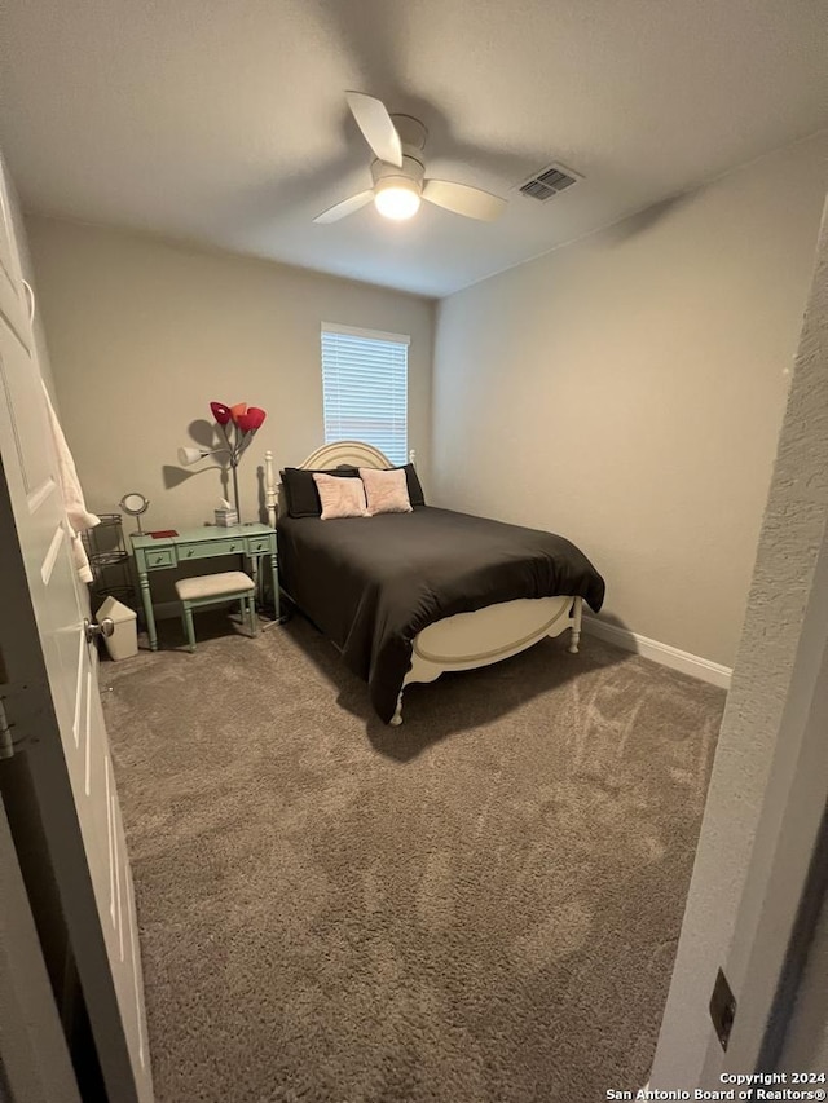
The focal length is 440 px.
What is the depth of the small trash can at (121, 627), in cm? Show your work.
Endpoints: (108, 597), (130, 658)
Real size ≈ 38.8 cm
Size in pixels = √((130 - 108)² + (658 - 597)²) = 65 px
Depth = focal length · real size / size in pixels = 440 · 38.8 / 65 = 262.6 cm
